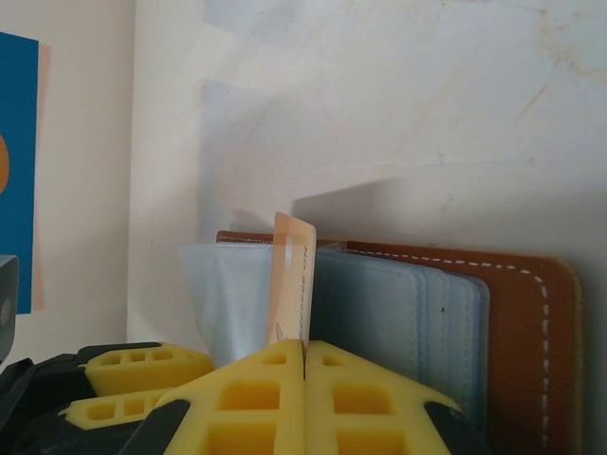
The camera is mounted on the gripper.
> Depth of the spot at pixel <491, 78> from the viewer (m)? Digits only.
0.073
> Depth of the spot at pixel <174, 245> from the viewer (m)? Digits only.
0.304
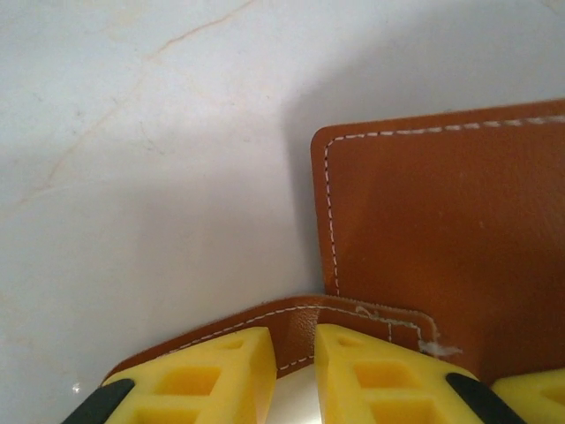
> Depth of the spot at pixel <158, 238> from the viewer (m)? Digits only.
0.078
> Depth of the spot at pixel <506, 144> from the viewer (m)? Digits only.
0.063
